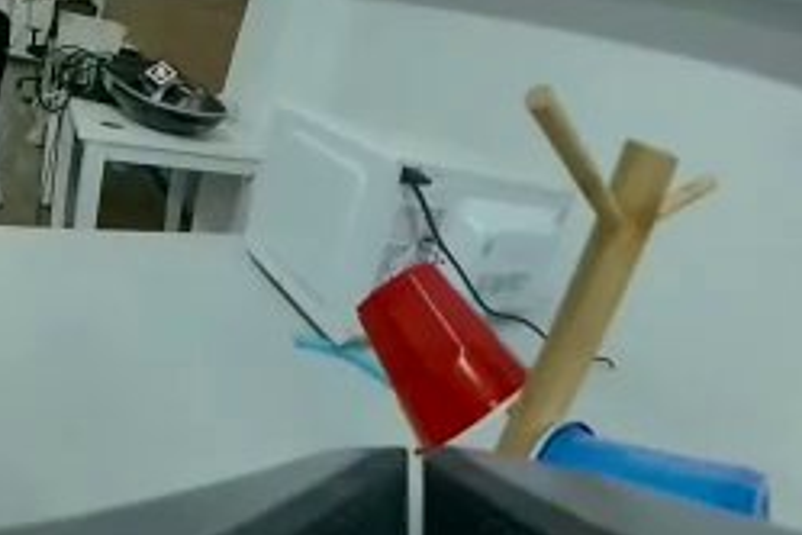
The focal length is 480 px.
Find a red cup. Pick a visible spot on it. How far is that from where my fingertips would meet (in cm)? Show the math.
Where the fingertips would meet: at (386, 432), depth ~ 10.7 cm
Red cup: at (436, 349), depth ~ 21.4 cm
Ahead = object depth - fingertip depth = 21.4 - 10.7 = 10.7 cm
Right of the fingertips ~ 1.6 cm
Down from the fingertips ~ 1.2 cm
Distance = sqrt(ahead**2 + right**2 + down**2) = sqrt(10.7**2 + 1.6**2 + 1.2**2) = 10.9 cm
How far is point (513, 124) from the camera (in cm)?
113.5
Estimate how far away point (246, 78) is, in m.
1.72
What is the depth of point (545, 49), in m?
1.09
